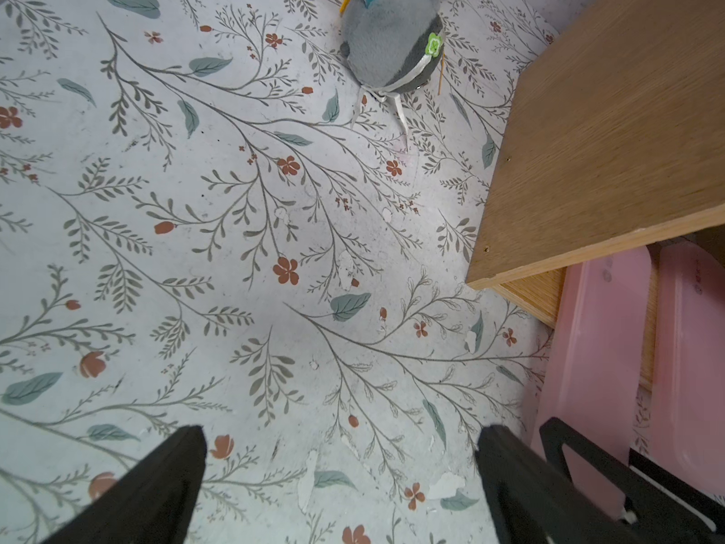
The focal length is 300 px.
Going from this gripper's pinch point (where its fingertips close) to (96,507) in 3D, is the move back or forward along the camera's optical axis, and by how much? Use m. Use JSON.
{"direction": "back", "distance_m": 0.036}

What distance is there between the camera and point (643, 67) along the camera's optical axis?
0.192m

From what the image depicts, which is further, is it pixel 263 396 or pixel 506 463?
pixel 263 396

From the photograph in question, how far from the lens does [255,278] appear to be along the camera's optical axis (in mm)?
195

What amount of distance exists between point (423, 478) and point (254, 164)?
23.2cm

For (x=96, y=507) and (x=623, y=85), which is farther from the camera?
(x=623, y=85)

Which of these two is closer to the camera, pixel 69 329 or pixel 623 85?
pixel 69 329

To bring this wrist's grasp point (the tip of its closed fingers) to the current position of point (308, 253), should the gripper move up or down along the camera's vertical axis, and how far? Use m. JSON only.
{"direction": "up", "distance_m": 0.062}

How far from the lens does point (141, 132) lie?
189 millimetres

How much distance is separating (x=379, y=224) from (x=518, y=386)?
0.545 ft

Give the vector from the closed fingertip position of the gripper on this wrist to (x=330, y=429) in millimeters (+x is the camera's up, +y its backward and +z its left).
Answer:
(-43, -95, 17)

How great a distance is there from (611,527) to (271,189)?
0.215 meters

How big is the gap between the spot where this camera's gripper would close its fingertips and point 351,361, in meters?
0.110

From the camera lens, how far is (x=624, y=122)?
18.6 centimetres

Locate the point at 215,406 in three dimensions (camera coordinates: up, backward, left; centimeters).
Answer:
(-7.2, -17.1, 8.4)

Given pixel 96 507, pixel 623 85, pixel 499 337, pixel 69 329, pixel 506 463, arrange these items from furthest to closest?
pixel 499 337 > pixel 623 85 > pixel 69 329 > pixel 506 463 > pixel 96 507

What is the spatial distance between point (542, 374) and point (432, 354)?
108 millimetres

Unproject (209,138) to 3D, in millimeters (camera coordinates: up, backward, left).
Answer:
(86, -205, 106)

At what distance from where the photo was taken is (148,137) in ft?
0.624

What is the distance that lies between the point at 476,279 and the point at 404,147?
122mm

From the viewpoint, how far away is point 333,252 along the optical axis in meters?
0.220

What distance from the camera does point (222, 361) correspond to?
0.178 meters

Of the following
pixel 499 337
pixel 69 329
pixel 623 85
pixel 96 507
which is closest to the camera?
pixel 96 507

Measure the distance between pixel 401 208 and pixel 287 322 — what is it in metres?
0.125

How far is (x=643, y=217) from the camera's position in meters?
0.150

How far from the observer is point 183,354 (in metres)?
0.171

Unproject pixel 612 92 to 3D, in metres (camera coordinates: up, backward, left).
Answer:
(0.110, -0.204, -0.163)
